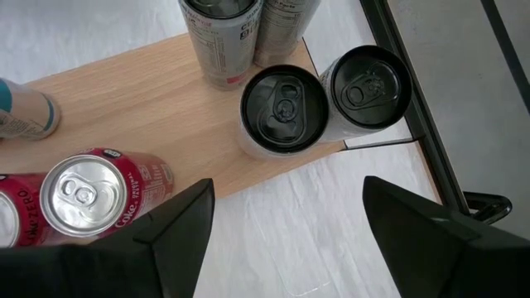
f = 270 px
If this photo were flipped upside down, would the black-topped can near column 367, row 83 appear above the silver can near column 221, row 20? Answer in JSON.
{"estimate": "yes"}
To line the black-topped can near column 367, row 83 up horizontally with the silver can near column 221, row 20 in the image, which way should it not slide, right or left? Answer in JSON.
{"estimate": "right"}
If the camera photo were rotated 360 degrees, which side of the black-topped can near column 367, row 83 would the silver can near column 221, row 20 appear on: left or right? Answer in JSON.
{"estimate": "left"}
